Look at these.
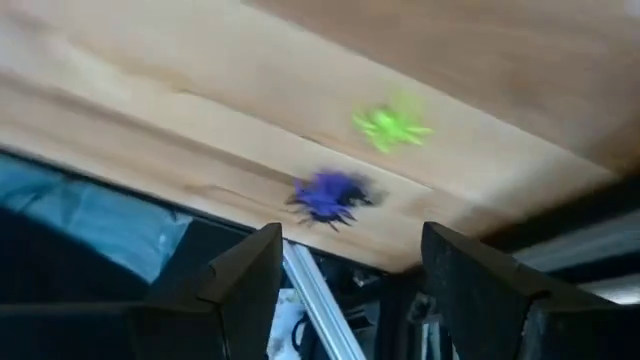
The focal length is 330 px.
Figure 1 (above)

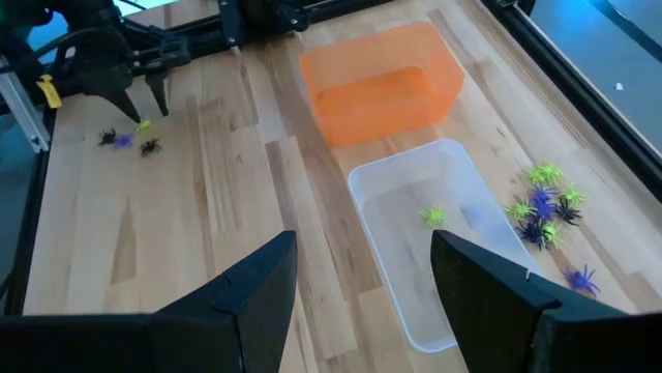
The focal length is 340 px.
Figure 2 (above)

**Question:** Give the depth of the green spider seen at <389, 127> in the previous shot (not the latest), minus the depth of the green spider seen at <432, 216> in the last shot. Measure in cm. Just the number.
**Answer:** -25.6

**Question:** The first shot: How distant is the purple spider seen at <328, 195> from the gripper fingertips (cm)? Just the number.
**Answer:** 7.0

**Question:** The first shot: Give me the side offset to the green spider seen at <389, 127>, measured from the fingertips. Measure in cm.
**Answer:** 1.5 to the right

